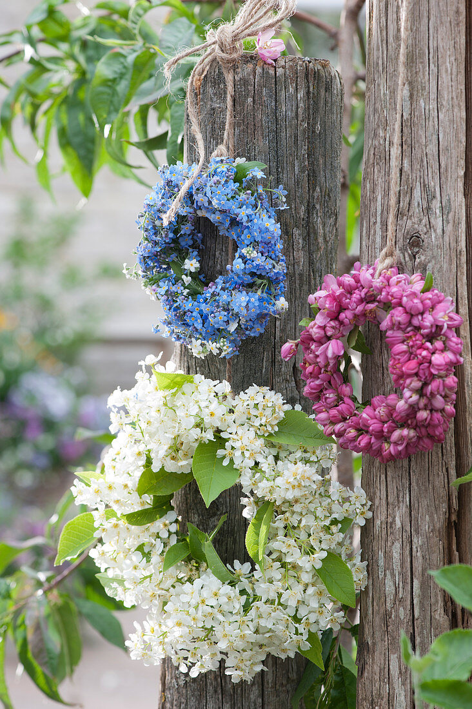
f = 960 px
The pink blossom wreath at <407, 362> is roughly 10.5 cm across.
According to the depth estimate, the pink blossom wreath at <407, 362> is 50.2 cm from the camera.
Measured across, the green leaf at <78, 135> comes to 3.1 cm.
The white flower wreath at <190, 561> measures 18.6 cm across.
